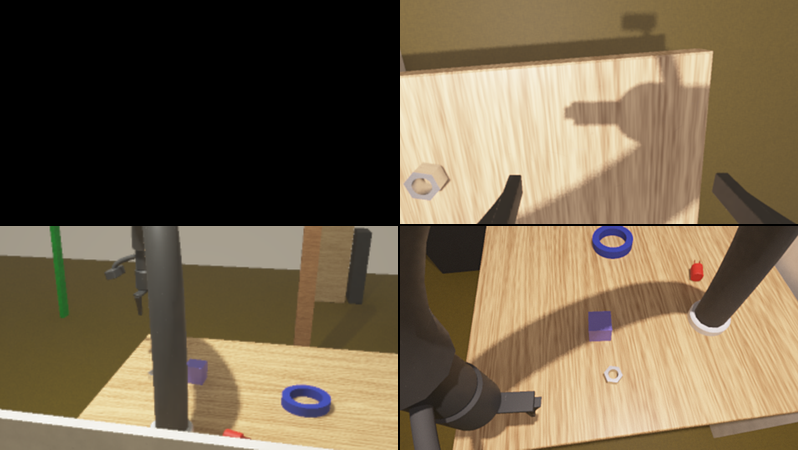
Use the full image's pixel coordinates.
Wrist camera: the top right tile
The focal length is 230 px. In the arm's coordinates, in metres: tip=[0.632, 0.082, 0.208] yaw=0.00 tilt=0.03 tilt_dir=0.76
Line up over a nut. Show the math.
Nut: pixel (424, 187)
Where the gripper would land: (589, 99)
Gap right in the image ≈ -0.178 m
Gap up in the image ≈ -0.095 m
Image right, in the arm's axes = (cos(yaw), sin(yaw)) = (cos(0.00), sin(0.00)) = (1.000, 0.000)
Image up, in the arm's axes = (-sin(yaw), cos(yaw)) = (0.000, 1.000)
Move = gap right * image right + gap up * image up = -0.178 * (1.000, 0.000) + (-0.095) * (0.000, 1.000) = (-0.178, -0.095) m
Target = tip + move = (0.632, 0.082) + (-0.178, -0.095) = (0.454, -0.013) m
Distance to move = sqrt((-0.178)^2 + (-0.095)^2) = 0.202 m
Lined up before moving (within 0.02 m)? 0.202 >= 0.02, so no
